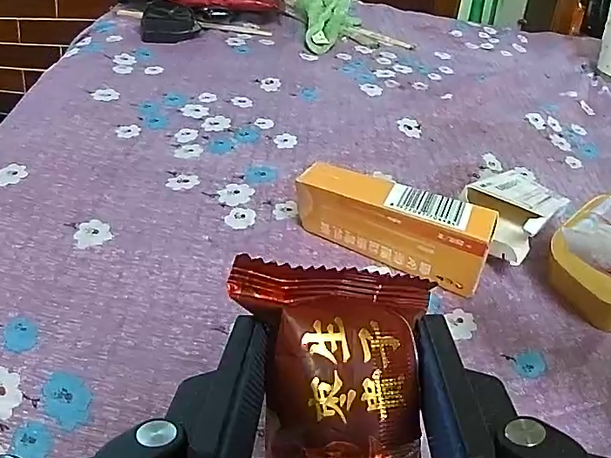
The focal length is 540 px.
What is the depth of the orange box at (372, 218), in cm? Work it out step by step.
True size ≈ 10.3 cm
Opposite edges: (297, 194), (486, 255)
Apparent size = √((486 - 297)² + (255 - 194)²) = 199 px
Distance = focal length × true size / apparent size = 540 × 10.3 / 199 = 27.9 cm
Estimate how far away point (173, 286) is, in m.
0.25
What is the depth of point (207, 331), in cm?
23.5
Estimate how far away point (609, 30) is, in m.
0.67
